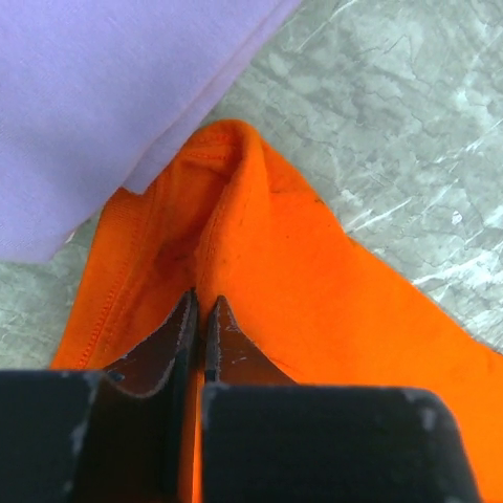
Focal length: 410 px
Suppose the arm on whichever side of the frame is closer handles the lavender shirt at pixel x=35, y=107. Is that the left-side arm?
Yes
Is the lavender shirt at pixel x=35, y=107 farther from the right or left edge of the photo?
Right
